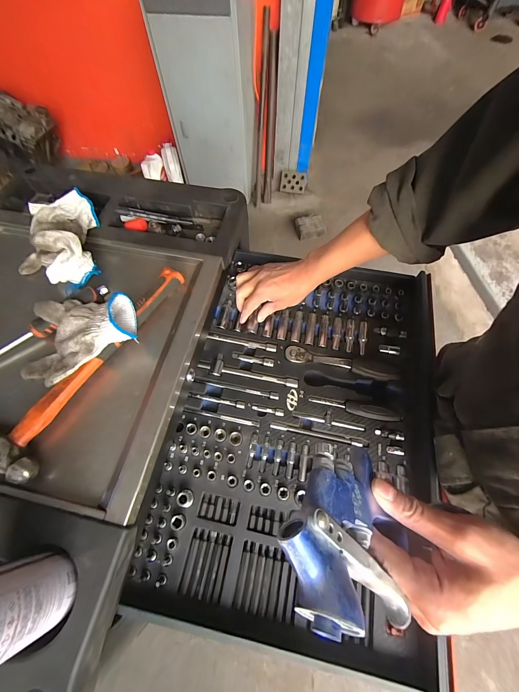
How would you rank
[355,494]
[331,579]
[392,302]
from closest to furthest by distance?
[331,579] < [355,494] < [392,302]

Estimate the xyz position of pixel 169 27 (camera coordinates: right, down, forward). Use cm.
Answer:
(-37.3, -132.6, 116.9)

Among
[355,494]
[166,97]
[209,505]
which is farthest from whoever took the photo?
[166,97]

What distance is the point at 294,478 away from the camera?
16.16 inches

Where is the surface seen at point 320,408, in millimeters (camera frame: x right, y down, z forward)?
(99, 102, 455)

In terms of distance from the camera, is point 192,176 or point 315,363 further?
point 192,176

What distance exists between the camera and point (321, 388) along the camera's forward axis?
467 mm

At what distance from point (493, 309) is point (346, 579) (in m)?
1.885

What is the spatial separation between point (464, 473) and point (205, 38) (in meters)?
1.789

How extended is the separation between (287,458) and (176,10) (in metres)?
1.718

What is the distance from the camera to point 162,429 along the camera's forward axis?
33.5cm

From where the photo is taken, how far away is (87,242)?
474 mm

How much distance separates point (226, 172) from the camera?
1687 millimetres

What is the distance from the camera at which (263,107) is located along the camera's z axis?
1.562 m

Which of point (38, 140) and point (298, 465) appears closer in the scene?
point (298, 465)

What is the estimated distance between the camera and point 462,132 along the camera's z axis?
0.900 feet

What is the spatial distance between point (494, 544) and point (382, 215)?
323mm

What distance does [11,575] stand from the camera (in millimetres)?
226

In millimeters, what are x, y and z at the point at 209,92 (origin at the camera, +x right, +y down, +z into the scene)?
(-248, -1252, 1385)

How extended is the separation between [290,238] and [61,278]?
59.22 inches

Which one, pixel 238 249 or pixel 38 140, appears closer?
pixel 238 249

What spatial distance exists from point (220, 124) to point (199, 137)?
131 millimetres

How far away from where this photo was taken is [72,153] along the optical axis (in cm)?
202.3
